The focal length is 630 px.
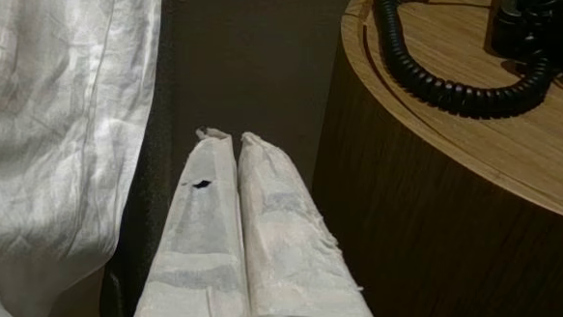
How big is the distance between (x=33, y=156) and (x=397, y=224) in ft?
0.753

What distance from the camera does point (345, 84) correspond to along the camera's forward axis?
44.8 cm

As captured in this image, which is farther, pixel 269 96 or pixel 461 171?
pixel 269 96

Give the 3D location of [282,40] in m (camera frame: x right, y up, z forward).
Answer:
(-0.002, 0.146, 0.795)

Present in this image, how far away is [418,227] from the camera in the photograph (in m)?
0.403

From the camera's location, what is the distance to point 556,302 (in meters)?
0.364

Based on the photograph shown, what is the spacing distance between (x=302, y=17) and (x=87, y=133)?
1.496 ft

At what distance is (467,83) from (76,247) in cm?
27.6

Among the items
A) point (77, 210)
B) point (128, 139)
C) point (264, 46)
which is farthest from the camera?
point (264, 46)

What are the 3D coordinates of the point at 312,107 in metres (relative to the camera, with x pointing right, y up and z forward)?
(0.037, 0.067, 0.861)

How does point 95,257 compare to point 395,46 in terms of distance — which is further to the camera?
point 395,46

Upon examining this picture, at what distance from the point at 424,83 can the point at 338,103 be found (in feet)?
0.225

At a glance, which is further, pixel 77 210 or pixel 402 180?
pixel 402 180

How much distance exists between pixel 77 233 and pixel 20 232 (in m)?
0.047

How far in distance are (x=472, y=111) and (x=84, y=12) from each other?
0.248 meters

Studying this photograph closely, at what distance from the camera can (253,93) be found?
33.14 inches

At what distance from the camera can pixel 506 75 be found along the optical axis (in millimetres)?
458

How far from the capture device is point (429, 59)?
1.523 feet

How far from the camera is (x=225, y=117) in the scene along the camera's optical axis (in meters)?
0.861

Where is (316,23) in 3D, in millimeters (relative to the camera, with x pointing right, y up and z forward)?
(38, 162, 782)

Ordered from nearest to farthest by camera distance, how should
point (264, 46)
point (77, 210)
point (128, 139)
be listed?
point (77, 210) < point (128, 139) < point (264, 46)

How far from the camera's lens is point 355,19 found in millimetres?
491

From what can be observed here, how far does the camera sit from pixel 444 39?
1.610 feet
